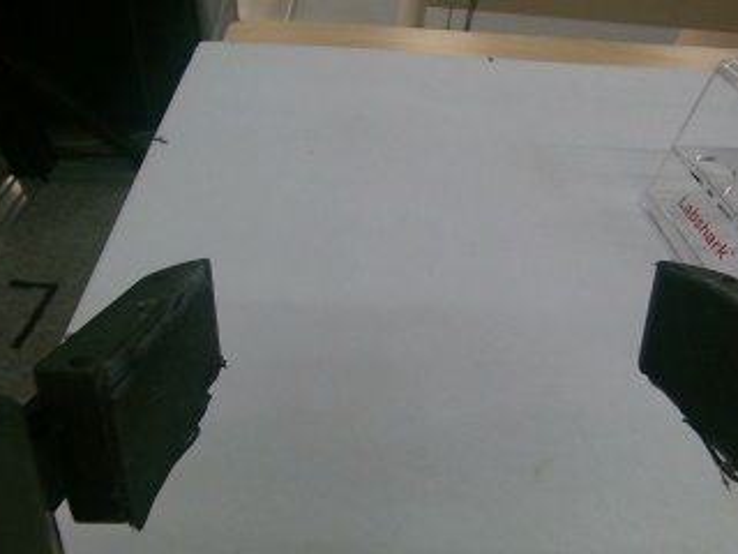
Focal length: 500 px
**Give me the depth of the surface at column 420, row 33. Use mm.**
428

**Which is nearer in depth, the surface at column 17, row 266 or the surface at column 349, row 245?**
surface at column 349, row 245

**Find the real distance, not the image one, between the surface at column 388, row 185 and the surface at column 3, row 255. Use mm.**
1153

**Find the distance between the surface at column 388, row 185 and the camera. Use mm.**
245

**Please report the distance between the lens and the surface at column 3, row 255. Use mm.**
1080

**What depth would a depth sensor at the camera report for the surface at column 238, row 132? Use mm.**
268

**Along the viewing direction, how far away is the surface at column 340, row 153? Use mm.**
261

